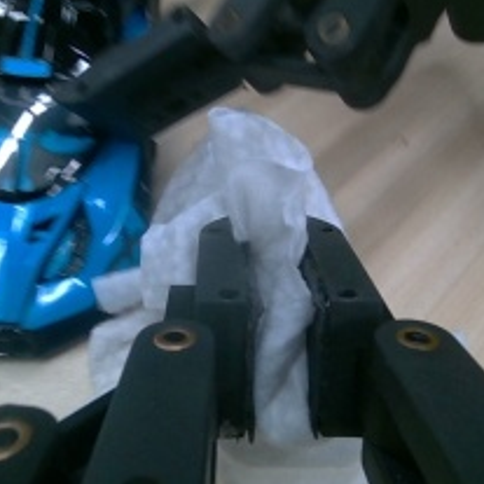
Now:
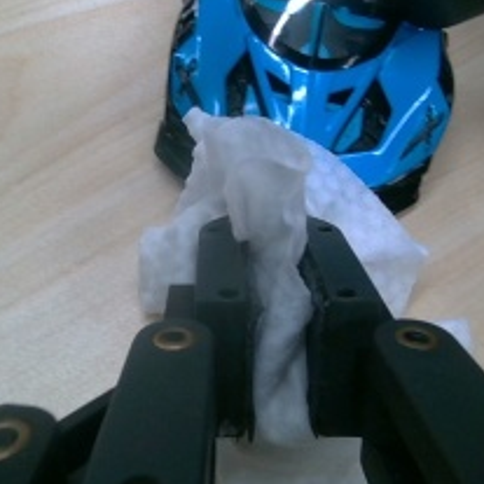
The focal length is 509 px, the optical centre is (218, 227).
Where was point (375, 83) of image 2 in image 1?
[80, 205]
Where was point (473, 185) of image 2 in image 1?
hidden
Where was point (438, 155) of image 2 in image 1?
hidden
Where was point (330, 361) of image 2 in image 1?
on the gripper
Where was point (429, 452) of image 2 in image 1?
on the gripper
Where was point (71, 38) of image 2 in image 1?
out of view
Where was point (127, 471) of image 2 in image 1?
on the gripper
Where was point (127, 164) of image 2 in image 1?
out of view
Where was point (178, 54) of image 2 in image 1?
out of view
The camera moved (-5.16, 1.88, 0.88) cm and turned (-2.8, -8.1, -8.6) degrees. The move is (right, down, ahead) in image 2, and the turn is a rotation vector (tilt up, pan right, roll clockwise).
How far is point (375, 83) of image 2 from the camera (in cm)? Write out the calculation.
In image 1: (80, 205)
Lens distortion: small
With the camera's turn undone = (80, 205) rotated by (2.8, 8.1, 8.6) degrees = (161, 166)
Parallax in x = 161 − 375 = -214 px
Pixels from centre = 161 − 218 = -57 px
Depth = (focal length × move right − pixels from centre × move ahead) ÷ parallax = (509 × (-5.16) − (-57) × 0.88) ÷ (-214) = (-2626.44 − (-50.16)) ÷ (-214) = -2576.28 ÷ (-214) = 12.0 cm
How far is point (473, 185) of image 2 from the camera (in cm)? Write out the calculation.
In image 1: hidden, so can't triangulate
Depth by eye ≈ 13.7 cm
